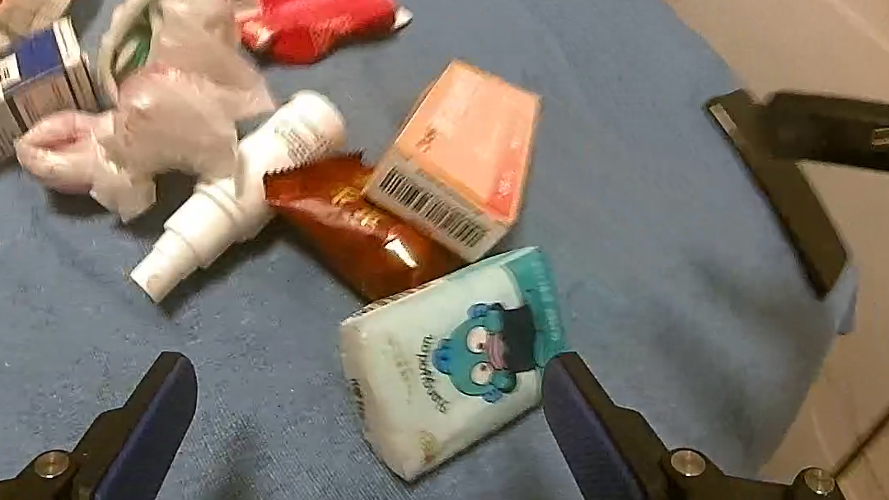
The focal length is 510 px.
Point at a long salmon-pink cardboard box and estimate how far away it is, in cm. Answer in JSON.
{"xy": [469, 151], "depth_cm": 16.9}
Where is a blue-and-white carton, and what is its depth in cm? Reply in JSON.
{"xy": [7, 98], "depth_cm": 16.0}
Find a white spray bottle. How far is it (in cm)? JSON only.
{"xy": [242, 193], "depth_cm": 16.6}
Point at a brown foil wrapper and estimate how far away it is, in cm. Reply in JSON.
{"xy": [366, 234], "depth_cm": 16.3}
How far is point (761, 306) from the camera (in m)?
0.218
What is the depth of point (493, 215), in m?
0.152
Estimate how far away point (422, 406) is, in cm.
13.6
